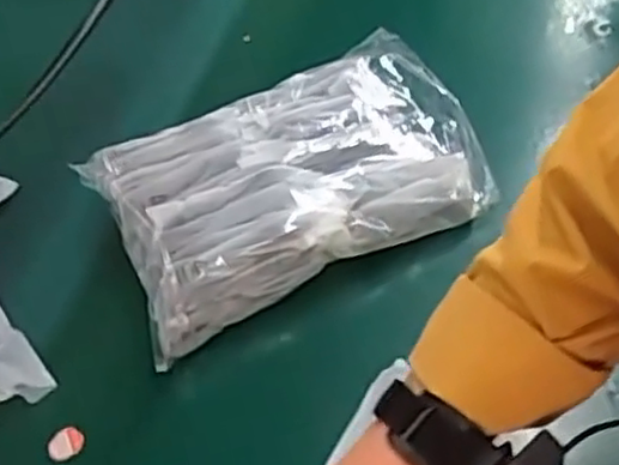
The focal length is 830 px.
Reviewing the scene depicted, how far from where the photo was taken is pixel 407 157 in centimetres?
69.4

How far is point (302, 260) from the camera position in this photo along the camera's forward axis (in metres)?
0.660

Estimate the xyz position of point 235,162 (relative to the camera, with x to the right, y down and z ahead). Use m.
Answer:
(-0.060, -0.058, 0.689)

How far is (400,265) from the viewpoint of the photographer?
709 millimetres

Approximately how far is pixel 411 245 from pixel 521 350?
28.7cm

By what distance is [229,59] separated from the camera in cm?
108.3

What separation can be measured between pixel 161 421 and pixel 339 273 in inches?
7.10

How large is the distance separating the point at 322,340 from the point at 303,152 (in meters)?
0.159

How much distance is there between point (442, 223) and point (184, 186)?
0.217 meters

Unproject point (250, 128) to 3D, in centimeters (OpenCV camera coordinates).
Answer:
(-5.0, -9.0, 72.2)

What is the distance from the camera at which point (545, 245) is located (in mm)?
401

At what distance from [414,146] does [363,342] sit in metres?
0.174

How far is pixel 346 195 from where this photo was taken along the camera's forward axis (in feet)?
2.182

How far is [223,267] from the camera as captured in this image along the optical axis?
634 mm

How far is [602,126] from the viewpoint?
386mm

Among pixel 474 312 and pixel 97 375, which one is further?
pixel 97 375

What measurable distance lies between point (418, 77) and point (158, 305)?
0.972ft

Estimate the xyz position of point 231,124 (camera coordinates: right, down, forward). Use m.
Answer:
(-0.067, -0.095, 0.726)

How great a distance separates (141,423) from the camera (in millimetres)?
652

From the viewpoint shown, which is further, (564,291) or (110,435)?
(110,435)

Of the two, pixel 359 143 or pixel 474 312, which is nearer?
pixel 474 312

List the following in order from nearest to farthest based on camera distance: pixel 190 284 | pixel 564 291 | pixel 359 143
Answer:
pixel 564 291
pixel 190 284
pixel 359 143

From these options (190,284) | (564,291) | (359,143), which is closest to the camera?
(564,291)
